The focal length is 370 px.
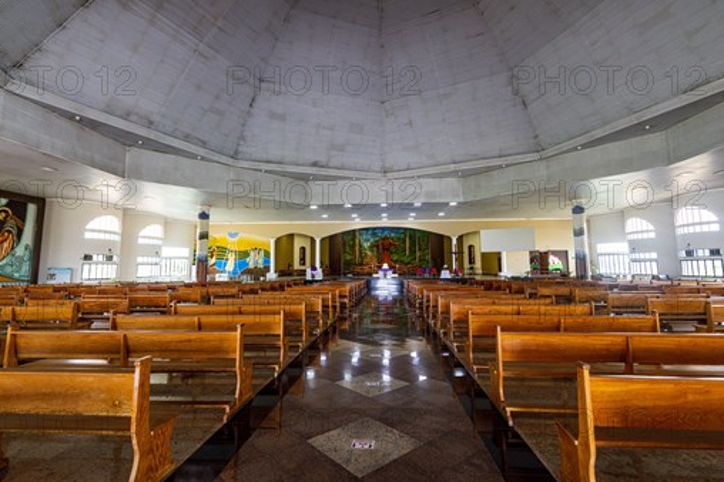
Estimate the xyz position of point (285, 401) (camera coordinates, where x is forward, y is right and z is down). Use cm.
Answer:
(319, -65, 137)

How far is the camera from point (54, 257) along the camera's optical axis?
14594 mm

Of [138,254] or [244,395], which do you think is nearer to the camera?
[244,395]

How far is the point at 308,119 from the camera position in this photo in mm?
12716

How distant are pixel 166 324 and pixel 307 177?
38.6 ft

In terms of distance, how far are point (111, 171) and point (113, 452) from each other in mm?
10595

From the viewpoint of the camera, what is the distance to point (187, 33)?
9.17 m

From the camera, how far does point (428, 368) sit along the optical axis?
416 centimetres

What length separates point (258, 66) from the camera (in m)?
11.1

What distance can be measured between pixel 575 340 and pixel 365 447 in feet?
4.98

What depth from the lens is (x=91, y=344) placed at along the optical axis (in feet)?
8.37

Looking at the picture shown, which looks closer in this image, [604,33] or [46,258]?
[604,33]

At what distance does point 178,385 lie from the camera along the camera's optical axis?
3058mm

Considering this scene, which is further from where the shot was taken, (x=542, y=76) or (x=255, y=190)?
(x=255, y=190)

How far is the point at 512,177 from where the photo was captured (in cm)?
1319

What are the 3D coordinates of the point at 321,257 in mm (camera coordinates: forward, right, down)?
(26098, -2827, 1132)

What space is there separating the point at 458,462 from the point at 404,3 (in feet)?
37.8

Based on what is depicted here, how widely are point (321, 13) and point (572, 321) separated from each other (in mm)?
10774

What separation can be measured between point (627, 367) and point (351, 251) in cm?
2389

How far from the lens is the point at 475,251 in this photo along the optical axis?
23317 millimetres

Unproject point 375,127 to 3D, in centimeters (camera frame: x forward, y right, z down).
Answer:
(1334, 51, -413)

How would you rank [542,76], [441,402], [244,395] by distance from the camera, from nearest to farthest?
[244,395], [441,402], [542,76]

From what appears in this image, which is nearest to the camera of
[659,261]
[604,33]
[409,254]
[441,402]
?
[441,402]
